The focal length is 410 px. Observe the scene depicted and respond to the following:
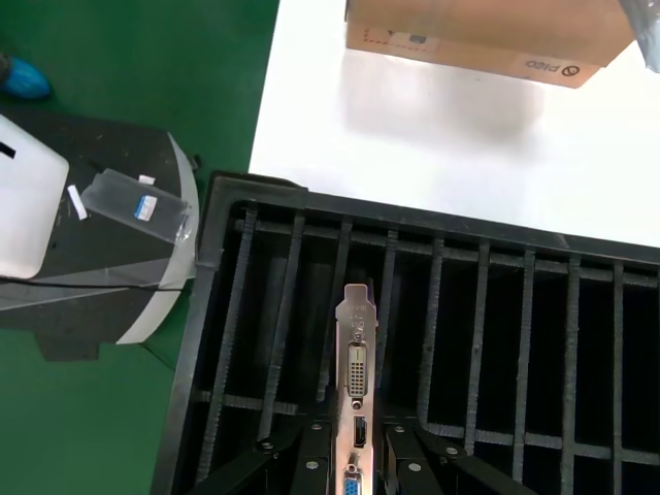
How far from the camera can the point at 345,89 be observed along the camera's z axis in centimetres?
50.1

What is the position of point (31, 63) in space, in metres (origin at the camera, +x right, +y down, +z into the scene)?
(-0.927, -0.576, 1.231)

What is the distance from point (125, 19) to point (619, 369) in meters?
1.537

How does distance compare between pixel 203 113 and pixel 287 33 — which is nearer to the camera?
pixel 287 33

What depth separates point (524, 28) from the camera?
0.429m

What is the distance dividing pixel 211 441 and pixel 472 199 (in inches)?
14.86

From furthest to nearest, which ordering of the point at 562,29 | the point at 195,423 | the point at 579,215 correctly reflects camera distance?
the point at 579,215 → the point at 562,29 → the point at 195,423

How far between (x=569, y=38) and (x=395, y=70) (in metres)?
0.194

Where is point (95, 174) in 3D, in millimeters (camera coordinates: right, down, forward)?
(-542, -173, 917)

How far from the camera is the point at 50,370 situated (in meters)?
1.068

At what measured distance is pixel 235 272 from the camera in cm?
32.5

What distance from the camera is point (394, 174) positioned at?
19.05 inches

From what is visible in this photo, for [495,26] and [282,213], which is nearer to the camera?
[282,213]

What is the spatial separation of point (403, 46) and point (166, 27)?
109.0 cm

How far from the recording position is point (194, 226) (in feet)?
3.103

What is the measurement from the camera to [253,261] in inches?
13.70

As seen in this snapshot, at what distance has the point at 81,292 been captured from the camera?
86.9 cm
